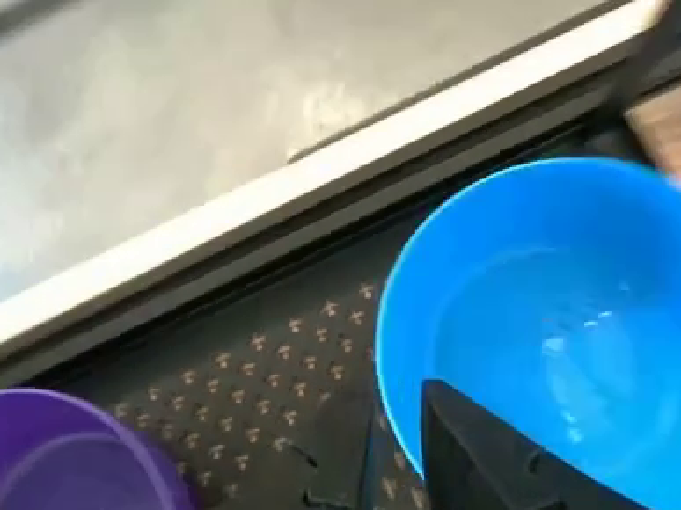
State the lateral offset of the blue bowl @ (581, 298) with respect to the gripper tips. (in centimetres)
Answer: right by 8
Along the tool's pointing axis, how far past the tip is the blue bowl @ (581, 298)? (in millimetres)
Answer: 104
